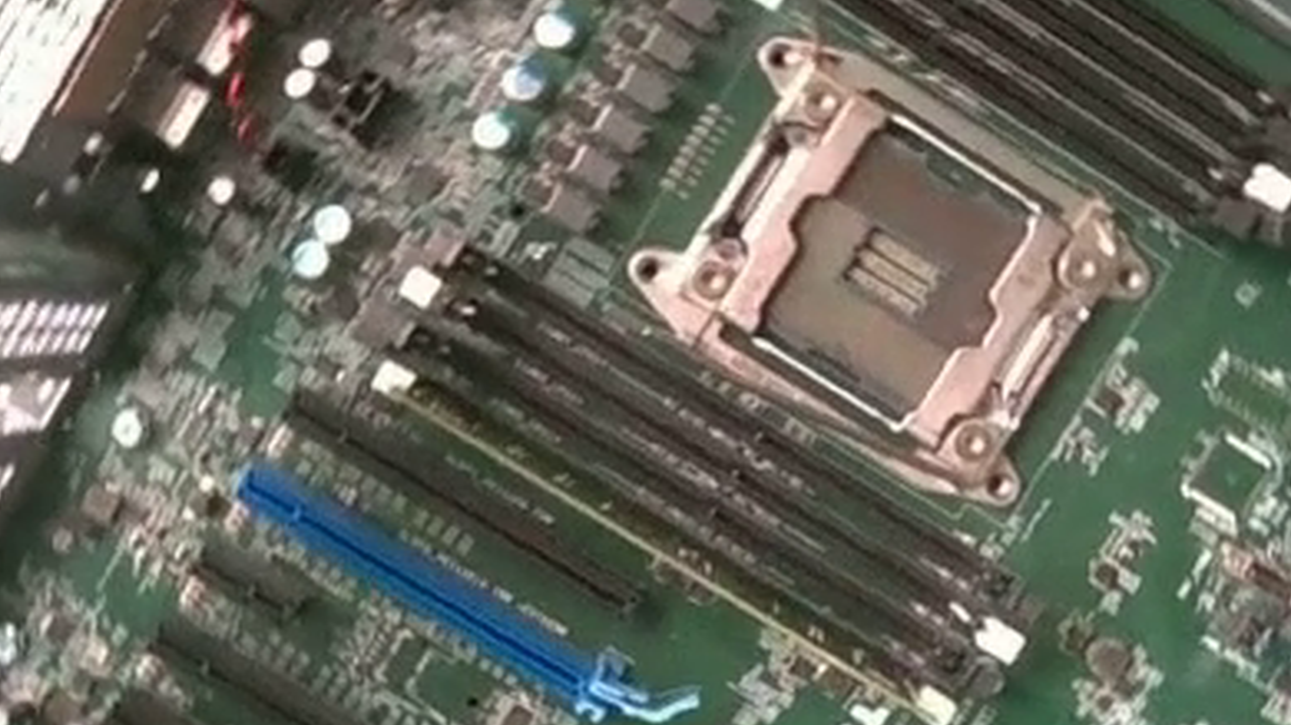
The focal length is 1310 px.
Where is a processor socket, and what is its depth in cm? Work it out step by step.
Position in the image: (888, 273)
Opposite edges: (734, 176), (1052, 372)
Apparent span = sqrt((1052 - 734)**2 + (372 - 176)**2) = 374 px
Real span ~ 8.4 cm
Depth = focal length * real span / apparent span = 1310 * 8.4 / 374 = 29.4 cm
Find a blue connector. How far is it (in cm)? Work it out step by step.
Position in the image: (322, 524)
Opposite edges: (239, 492), (670, 719)
Apparent span = sqrt((670 - 239)**2 + (719 - 492)**2) = 487 px
Real span ~ 10.8 cm
Depth = focal length * real span / apparent span = 1310 * 10.8 / 487 = 29.1 cm
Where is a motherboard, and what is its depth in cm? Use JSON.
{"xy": [733, 332], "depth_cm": 29.7}
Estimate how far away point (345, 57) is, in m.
0.293
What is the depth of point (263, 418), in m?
0.298
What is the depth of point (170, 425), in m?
0.298
